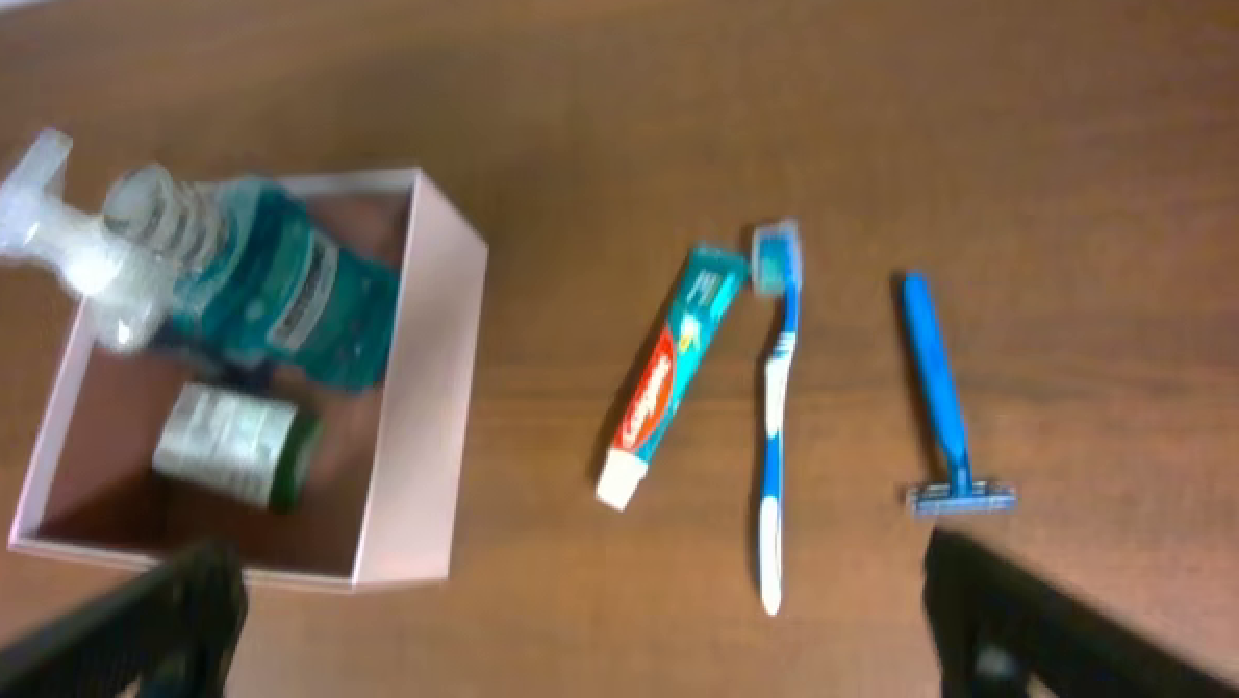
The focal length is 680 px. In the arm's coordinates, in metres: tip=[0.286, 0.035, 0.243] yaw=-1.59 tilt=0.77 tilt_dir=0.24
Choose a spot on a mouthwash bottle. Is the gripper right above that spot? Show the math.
Mouthwash bottle: pixel (205, 263)
Going straight down, the gripper lands at: (695, 548)
Offset right in the image ≈ -0.183 m
Offset up in the image ≈ 0.111 m
Image right, in the arm's axes = (cos(yaw), sin(yaw)) = (cos(-1.59), sin(-1.59)) = (-0.019, -1.000)
Image up, in the arm's axes = (-sin(yaw), cos(yaw)) = (1.000, -0.019)
Move = offset right × image right + offset up × image up = -0.183 × (-0.019, -1.000) + 0.111 × (1.000, -0.019) = (0.114, 0.181) m
Target = tip + move = (0.286, 0.035) + (0.114, 0.181) = (0.400, 0.216) m
Distance to move = √(0.114² + 0.181²) = 0.214 m
Lined up (within 0.02 m)? 0.214 ≥ 0.02, so no
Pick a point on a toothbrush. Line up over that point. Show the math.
Toothbrush: pixel (777, 259)
Going straight down, the gripper lands at: (695, 548)
Offset right in the image ≈ 0.050 m
Offset up in the image ≈ 0.143 m
Image right, in the arm's axes = (cos(yaw), sin(yaw)) = (cos(-1.59), sin(-1.59)) = (-0.019, -1.000)
Image up, in the arm's axes = (-sin(yaw), cos(yaw)) = (1.000, -0.019)
Move = offset right × image right + offset up × image up = 0.050 × (-0.019, -1.000) + 0.143 × (1.000, -0.019) = (0.142, -0.053) m
Target = tip + move = (0.286, 0.035) + (0.142, -0.053) = (0.428, -0.018) m
Distance to move = √(0.142² + (-0.053)²) = 0.152 m
Already lined up (within 0.02 m)? 0.152 ≥ 0.02, so no
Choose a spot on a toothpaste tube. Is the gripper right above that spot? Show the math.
Toothpaste tube: pixel (713, 280)
Going straight down, the gripper lands at: (695, 548)
Offset right in the image ≈ 0.017 m
Offset up in the image ≈ 0.134 m
Image right, in the arm's axes = (cos(yaw), sin(yaw)) = (cos(-1.59), sin(-1.59)) = (-0.019, -1.000)
Image up, in the arm's axes = (-sin(yaw), cos(yaw)) = (1.000, -0.019)
Move = offset right × image right + offset up × image up = 0.017 × (-0.019, -1.000) + 0.134 × (1.000, -0.019) = (0.134, -0.020) m
Target = tip + move = (0.286, 0.035) + (0.134, -0.020) = (0.420, 0.015) m
Distance to move = √(0.134² + (-0.020)²) = 0.135 m
Lined up (within 0.02 m)? 0.135 ≥ 0.02, so no
